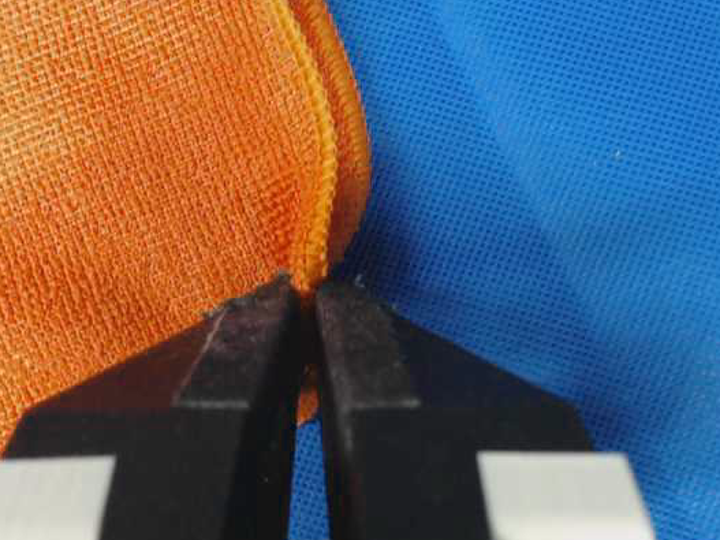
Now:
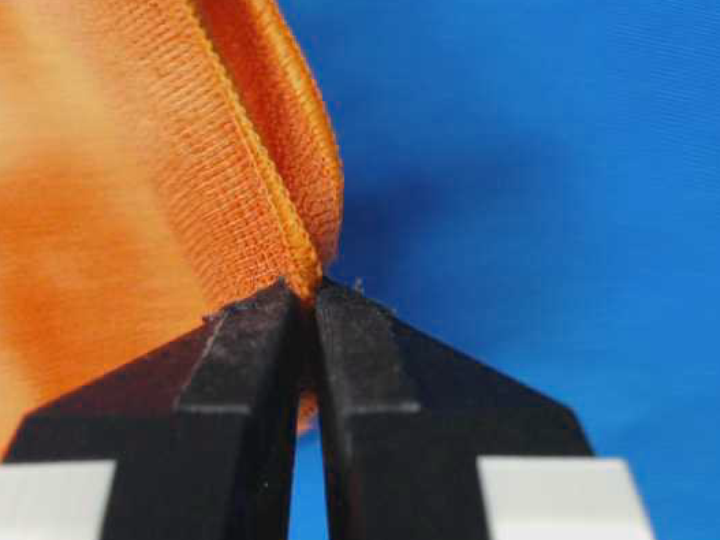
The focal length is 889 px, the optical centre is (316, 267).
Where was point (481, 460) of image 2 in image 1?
on the gripper
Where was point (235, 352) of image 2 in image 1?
on the gripper
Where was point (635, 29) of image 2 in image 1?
out of view
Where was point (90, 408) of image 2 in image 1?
on the gripper
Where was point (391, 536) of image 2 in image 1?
on the gripper
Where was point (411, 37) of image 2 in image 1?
out of view
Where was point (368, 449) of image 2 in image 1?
on the gripper
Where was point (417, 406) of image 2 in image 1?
on the gripper
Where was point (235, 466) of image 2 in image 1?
on the gripper
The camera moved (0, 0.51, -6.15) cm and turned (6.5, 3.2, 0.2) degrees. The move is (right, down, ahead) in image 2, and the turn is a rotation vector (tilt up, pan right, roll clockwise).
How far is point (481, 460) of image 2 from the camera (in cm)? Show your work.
In image 1: it moves with the camera, so can't triangulate
Depth by eye ≈ 7.8 cm
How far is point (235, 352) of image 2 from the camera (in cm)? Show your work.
In image 1: it moves with the camera, so can't triangulate
Depth by eye ≈ 11.0 cm
